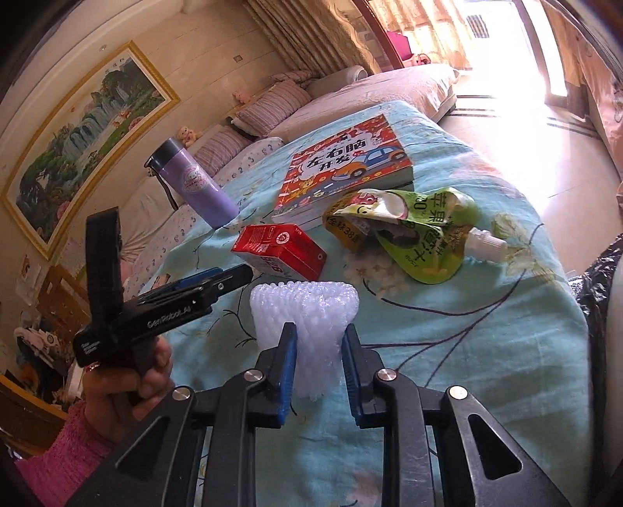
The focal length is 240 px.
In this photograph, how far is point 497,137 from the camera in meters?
0.897

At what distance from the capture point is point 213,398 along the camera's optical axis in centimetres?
6.7

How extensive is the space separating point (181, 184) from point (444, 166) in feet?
1.279

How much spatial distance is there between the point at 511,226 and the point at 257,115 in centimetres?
212.6

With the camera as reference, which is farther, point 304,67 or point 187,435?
point 304,67

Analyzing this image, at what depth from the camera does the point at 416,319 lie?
0.140m

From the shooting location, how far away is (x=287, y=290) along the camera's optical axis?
0.131 meters

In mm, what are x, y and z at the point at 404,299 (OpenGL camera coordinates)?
(59, -21, -153)

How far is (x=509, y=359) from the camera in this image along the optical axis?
0.289ft

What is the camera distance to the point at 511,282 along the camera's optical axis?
0.356ft

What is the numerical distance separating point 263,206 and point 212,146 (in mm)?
1866

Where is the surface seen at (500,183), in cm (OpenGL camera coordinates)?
(16.4, 7.5, -15.7)

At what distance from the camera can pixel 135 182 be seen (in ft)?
5.425

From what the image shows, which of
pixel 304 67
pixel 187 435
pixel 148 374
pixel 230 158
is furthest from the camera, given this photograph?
pixel 304 67

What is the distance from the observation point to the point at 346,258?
0.678 feet

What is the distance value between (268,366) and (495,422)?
8.3 centimetres

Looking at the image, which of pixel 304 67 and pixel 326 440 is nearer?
pixel 326 440

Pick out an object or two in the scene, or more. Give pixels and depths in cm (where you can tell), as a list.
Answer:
- books (343, 172): 25.2 cm
- crumpled pouch (421, 230): 15.8 cm
- foam net (308, 312)
- flask (195, 183): 35.3 cm
